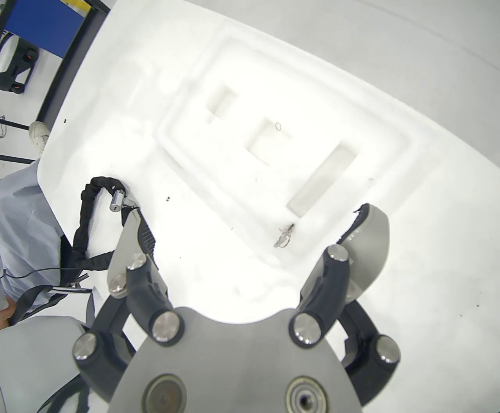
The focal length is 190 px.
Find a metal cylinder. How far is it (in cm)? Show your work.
Position in the image: (116, 201)
Opposite edges: (114, 212), (121, 190)
Size in the image = sqrt((121 - 114)**2 + (212 - 190)**2) = 23 px
Real size ~ 4.4 cm
Distance = focal length * real size / size in the image = 190 * 4.4 / 23 = 36.3 cm
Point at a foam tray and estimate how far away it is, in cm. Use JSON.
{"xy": [183, 117], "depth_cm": 28.6}
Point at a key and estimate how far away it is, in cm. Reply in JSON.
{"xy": [285, 238], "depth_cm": 22.6}
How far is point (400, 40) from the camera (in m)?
0.217
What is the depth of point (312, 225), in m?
0.217
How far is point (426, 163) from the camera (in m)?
0.199
